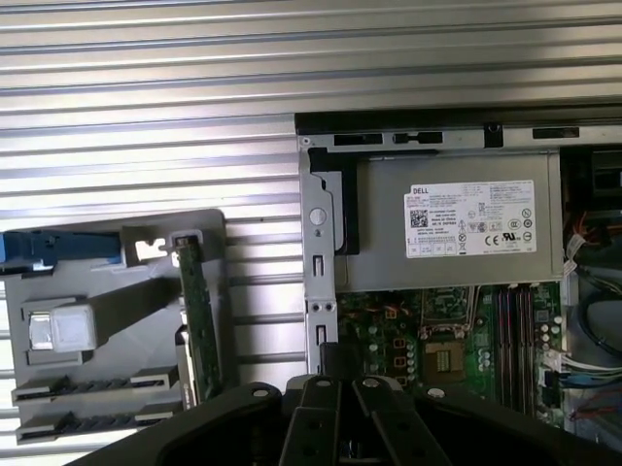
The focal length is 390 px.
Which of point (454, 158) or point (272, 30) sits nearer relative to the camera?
point (454, 158)

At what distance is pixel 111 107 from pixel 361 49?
252 mm

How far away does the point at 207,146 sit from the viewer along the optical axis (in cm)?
37.6

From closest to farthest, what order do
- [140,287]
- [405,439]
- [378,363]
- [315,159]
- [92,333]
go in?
[405,439] < [315,159] < [92,333] < [140,287] < [378,363]

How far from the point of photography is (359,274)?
0.734 ft

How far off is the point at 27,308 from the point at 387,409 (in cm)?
39.7

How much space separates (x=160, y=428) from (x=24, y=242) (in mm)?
198

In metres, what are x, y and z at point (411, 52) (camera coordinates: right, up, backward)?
(0.098, 0.180, -0.373)

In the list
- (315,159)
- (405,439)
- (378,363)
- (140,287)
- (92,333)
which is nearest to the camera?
(405,439)

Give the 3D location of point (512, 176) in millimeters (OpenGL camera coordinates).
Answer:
(118, 36, -224)

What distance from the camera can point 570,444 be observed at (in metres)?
0.081

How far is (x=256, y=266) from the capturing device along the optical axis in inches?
14.93

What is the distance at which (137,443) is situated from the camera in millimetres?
82

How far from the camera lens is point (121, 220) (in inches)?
14.64

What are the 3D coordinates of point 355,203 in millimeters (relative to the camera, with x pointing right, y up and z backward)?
(24, 19, -211)

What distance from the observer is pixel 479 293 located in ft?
1.209

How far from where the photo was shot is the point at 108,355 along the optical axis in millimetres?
372

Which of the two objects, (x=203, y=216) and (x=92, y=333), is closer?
(x=92, y=333)

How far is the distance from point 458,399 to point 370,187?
140 mm

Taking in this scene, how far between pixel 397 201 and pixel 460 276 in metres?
0.057

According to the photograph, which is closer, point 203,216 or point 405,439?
point 405,439

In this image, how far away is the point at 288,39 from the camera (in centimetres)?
37.3

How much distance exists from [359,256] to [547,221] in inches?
4.49
